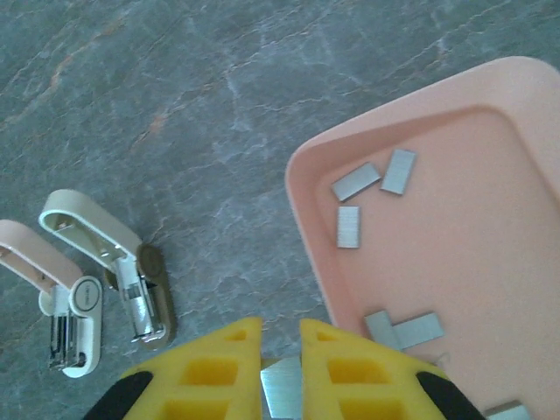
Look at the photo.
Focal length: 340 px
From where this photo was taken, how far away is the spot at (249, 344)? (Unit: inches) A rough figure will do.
Approximately 3 inches.
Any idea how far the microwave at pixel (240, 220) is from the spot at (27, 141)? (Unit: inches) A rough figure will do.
I don't see any microwave in this image.
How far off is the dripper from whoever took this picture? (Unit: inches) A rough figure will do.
No dripper in view, so I can't say.
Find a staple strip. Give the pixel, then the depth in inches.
(282, 391), 4 inches
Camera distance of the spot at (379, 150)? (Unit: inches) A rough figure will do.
The depth is 8 inches.
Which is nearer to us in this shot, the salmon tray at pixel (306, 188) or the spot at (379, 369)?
The spot at (379, 369), I think.
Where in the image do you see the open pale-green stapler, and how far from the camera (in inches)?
(137, 300), 8 inches
